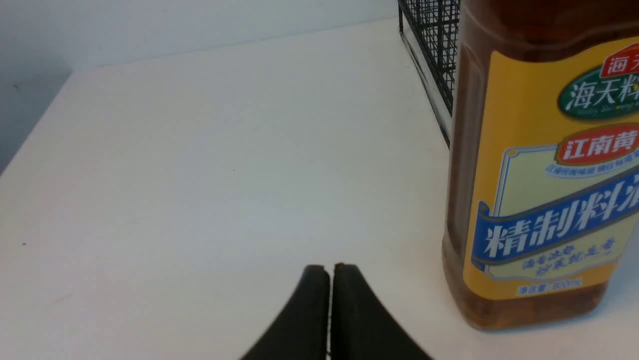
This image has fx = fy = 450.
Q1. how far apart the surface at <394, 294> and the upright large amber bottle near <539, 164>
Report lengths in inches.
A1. 5.3 inches

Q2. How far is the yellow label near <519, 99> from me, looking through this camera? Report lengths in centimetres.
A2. 14.6 centimetres

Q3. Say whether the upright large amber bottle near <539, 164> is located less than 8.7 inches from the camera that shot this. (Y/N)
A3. Y

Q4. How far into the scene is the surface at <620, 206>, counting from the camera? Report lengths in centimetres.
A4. 17.9 centimetres

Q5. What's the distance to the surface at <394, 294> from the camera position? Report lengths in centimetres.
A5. 27.0 centimetres

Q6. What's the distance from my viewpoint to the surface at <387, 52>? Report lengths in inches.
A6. 19.4 inches

